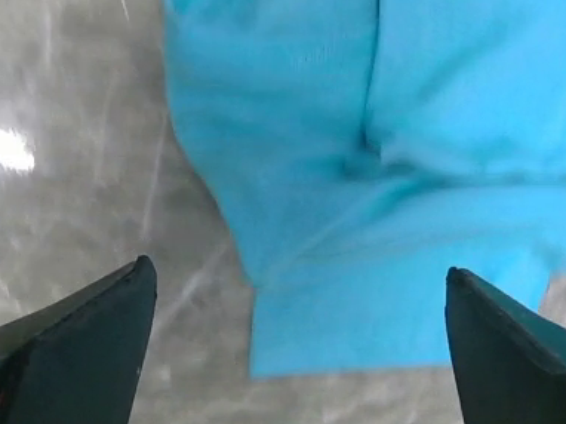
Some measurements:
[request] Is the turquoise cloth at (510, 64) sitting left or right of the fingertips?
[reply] right
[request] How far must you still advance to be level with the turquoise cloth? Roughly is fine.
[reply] 143 mm
